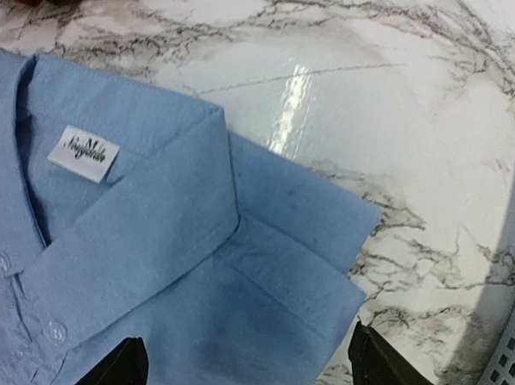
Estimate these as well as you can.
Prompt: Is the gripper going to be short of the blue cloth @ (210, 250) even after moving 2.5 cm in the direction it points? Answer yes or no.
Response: Yes

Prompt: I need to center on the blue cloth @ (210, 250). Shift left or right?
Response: Hmm, left.

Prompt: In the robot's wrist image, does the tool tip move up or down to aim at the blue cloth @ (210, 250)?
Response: The answer is up.

